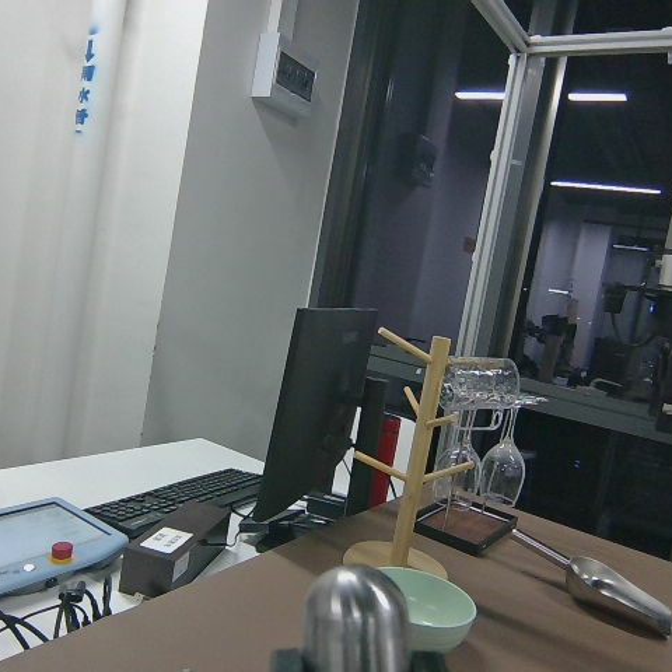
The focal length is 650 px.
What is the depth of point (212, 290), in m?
2.631
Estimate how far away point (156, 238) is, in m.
2.412
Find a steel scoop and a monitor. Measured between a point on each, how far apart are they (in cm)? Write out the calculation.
Steel scoop: at (595, 584), depth ≈ 91.4 cm
Monitor: at (321, 391), depth ≈ 108.1 cm
Offset across the image ≈ 46.2 cm
Depth offset = 108.1 − 91.4 = 16.7 cm
Total distance = √(offset across the image² + depth offset²) = √(46.2² + 16.7²) = 49.1 cm
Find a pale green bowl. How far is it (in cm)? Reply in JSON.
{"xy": [440, 608], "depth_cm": 76.8}
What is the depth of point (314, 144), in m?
3.078
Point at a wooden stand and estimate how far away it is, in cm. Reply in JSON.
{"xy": [381, 553], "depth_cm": 95.7}
